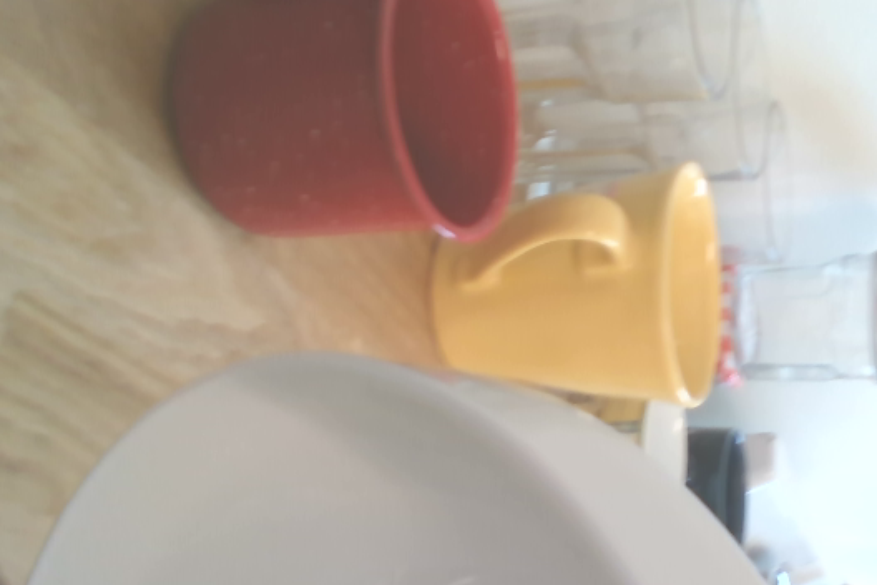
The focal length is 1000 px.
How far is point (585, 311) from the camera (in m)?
0.41
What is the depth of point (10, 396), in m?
0.27
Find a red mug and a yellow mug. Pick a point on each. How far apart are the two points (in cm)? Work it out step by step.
Red mug: pixel (347, 98), depth ≈ 27.1 cm
Yellow mug: pixel (583, 293), depth ≈ 40.4 cm
Difference in the image plane ≈ 8.3 cm
Depth difference = 40.4 − 27.1 = 13.3 cm
Total distance = √(difference in the image plane² + depth difference²) = √(8.3² + 13.3²) = 15.7 cm
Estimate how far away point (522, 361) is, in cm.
43.6
